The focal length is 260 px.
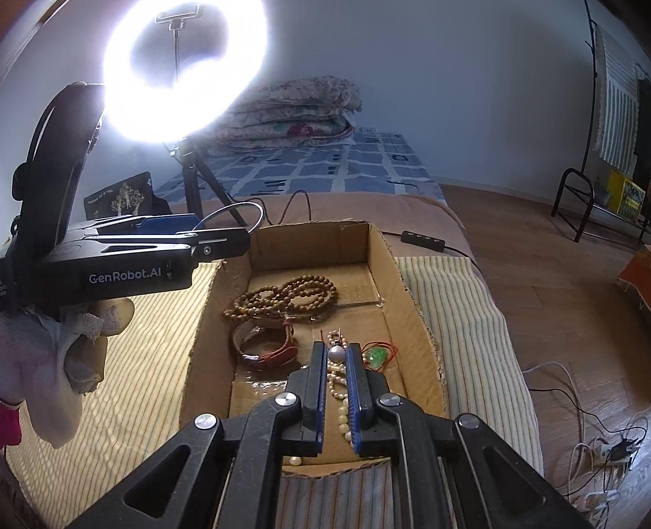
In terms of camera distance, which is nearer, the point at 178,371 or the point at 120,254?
the point at 120,254

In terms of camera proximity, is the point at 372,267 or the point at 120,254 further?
the point at 372,267

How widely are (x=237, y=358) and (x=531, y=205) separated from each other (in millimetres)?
1943

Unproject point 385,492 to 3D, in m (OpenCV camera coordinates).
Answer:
(0.045, 0.170, 0.134)

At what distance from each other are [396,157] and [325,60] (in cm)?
88.1

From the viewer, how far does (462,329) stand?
249 millimetres

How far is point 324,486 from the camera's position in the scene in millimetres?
142

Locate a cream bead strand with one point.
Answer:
(341, 392)

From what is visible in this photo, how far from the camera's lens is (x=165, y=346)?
0.823ft

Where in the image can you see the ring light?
(185, 64)

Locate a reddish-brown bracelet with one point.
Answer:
(268, 346)

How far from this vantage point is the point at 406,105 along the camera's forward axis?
4.209 ft

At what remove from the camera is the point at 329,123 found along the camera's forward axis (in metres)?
1.009

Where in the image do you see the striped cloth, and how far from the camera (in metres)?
(152, 367), 0.228 metres

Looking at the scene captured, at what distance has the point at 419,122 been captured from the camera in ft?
4.380

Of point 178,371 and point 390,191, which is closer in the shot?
point 178,371

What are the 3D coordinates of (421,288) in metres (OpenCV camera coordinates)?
(0.118, 0.029, 0.301)

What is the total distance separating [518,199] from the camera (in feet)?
4.650

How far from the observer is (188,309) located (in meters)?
0.298

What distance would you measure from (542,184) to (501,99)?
0.698 m

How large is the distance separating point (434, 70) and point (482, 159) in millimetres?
656
